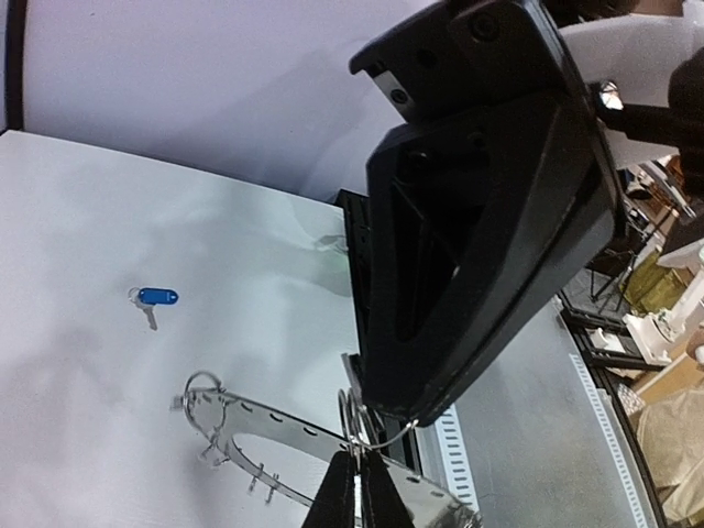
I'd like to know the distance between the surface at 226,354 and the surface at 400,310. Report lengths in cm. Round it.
36

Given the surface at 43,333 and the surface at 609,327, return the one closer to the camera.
surface at 43,333

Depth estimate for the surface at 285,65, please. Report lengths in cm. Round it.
56

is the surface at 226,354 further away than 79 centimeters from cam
No.

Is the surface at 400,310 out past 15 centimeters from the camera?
No.

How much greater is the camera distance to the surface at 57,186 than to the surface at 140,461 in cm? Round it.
19

